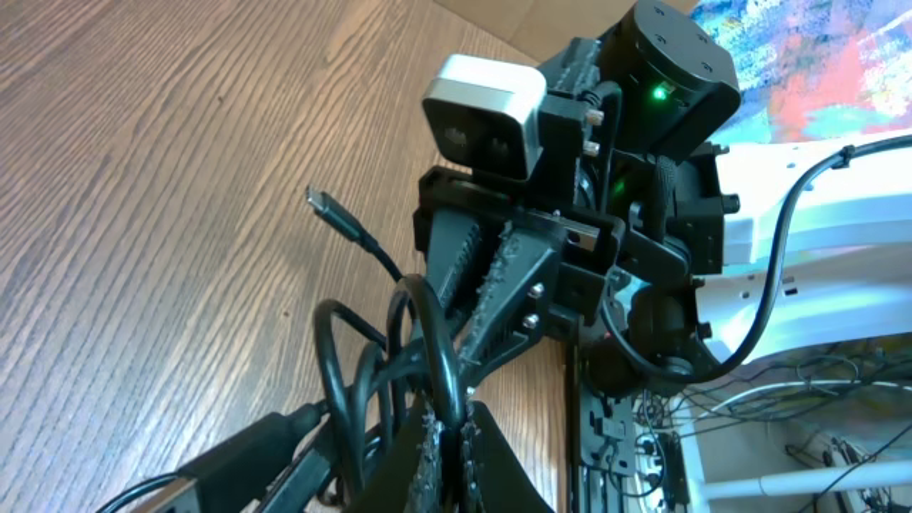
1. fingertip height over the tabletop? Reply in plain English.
The tips are 30.9 centimeters up.
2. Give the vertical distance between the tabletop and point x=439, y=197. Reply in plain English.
It's 24.3 centimeters up.
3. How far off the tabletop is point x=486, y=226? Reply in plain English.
Its height is 25.2 centimeters.
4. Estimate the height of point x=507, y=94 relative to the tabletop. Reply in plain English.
Its height is 30.8 centimeters.
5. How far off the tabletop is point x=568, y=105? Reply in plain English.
It's 31.4 centimeters up.
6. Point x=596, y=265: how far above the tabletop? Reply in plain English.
Its height is 26.1 centimeters.
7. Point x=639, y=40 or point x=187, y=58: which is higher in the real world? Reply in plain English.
Point x=639, y=40 is higher.
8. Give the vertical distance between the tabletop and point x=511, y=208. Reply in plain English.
Its height is 26.1 centimeters.
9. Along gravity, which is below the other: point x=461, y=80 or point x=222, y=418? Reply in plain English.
It's point x=222, y=418.
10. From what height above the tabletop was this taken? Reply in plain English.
The camera is at 39.7 centimeters.
